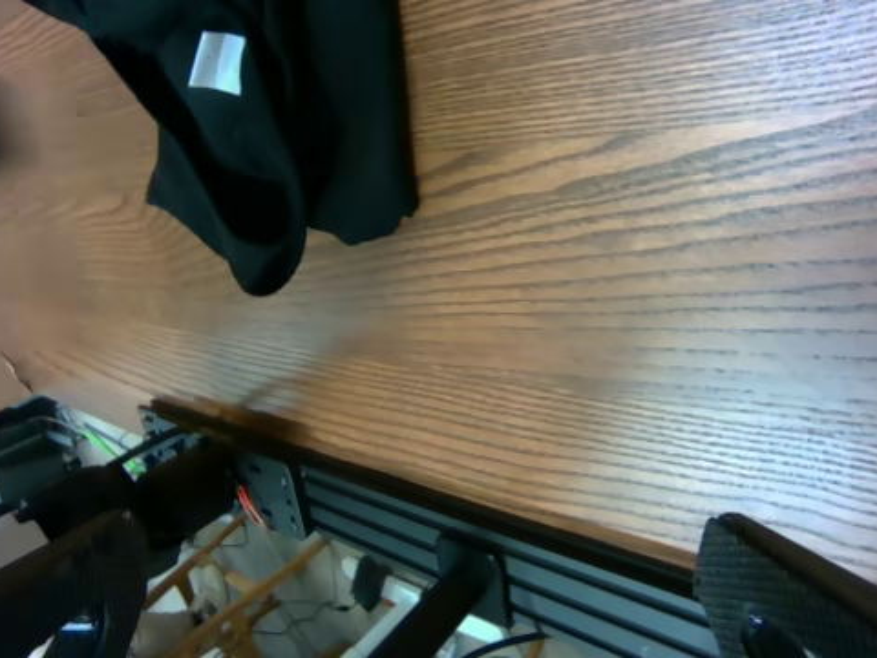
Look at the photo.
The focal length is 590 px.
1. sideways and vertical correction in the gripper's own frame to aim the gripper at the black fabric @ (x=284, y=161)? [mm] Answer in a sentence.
The in-plane displacement from the gripper axis to the black fabric @ (x=284, y=161) amounts to 69 millimeters to the left and 24 millimeters up.
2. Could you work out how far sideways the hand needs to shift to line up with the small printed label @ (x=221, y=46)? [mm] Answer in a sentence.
The arm's lateral step to align the jaws with the small printed label @ (x=221, y=46) is 98 millimeters to the left.
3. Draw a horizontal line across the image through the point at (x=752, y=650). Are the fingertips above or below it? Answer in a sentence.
The fingertips appear above the point at (x=752, y=650) in the image.
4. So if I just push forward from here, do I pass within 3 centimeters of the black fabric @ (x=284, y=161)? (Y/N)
N
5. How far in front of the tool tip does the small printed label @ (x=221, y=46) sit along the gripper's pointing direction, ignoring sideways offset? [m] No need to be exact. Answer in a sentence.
Along the tool axis, the small printed label @ (x=221, y=46) sits beyond the tool tip by 0.24 meters.
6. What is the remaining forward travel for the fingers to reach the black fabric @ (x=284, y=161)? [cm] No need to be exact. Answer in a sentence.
The axial distance from the jaws to the black fabric @ (x=284, y=161) is 22 centimeters.
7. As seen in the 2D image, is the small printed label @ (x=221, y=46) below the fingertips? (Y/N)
N.
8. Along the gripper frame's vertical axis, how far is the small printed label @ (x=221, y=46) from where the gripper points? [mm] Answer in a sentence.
For the arm to point straight at the small printed label @ (x=221, y=46), its up/down shift in the gripper frame is 76 millimeters up.
